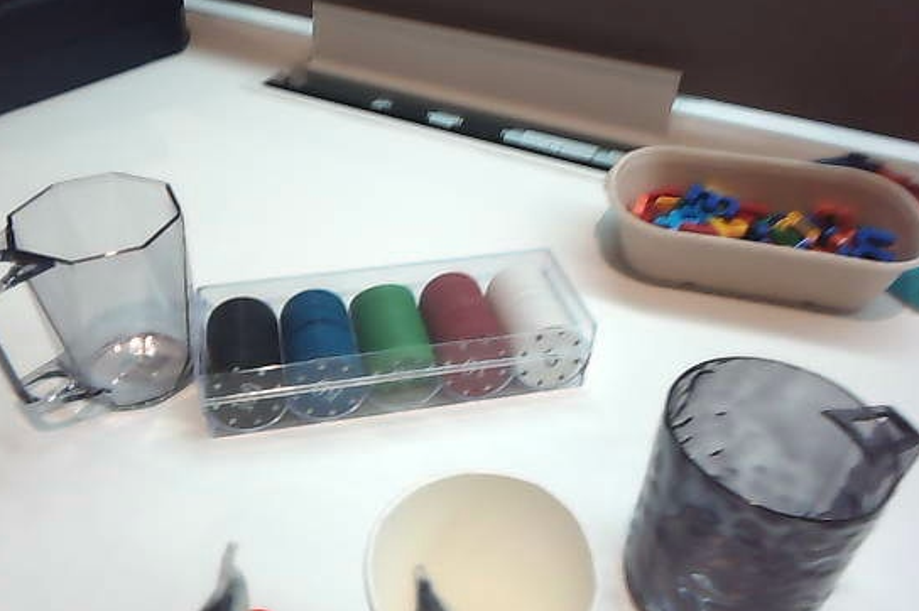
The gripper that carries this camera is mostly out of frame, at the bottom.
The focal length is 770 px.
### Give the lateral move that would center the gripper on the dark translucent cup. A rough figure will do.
right: 162 mm

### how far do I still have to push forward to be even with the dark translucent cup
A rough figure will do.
177 mm

